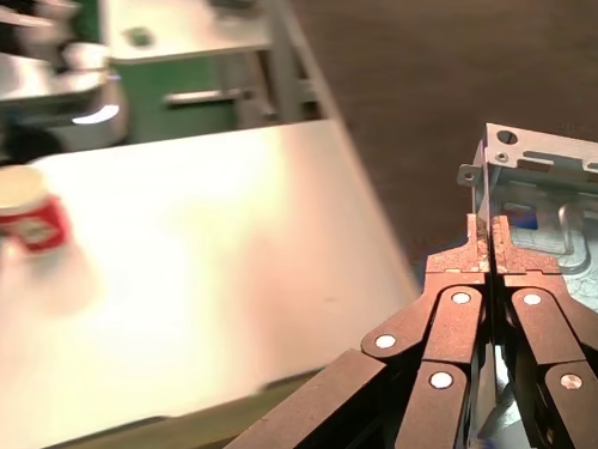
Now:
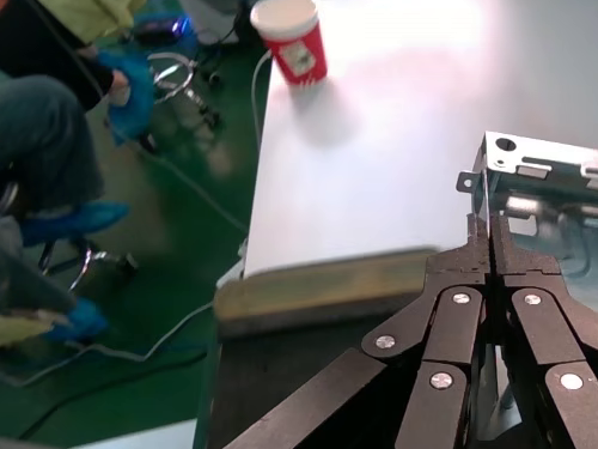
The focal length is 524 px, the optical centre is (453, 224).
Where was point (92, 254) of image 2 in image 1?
out of view
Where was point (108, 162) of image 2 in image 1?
out of view
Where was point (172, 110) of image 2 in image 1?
out of view
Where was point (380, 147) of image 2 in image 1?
[120, 314]
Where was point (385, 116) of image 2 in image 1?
[129, 280]
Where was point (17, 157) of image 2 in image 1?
out of view
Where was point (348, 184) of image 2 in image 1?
[81, 357]
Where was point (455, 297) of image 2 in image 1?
on the gripper
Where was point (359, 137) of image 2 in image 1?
[99, 304]
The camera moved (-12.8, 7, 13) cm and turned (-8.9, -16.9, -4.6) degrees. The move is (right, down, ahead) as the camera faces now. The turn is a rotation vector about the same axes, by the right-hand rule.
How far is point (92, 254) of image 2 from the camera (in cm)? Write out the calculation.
Match in image 1: out of view, so can't triangulate
Depth by eye ≈ 136.3 cm
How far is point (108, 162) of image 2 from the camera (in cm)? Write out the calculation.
Match in image 1: out of view, so can't triangulate
Depth by eye ≈ 171.3 cm
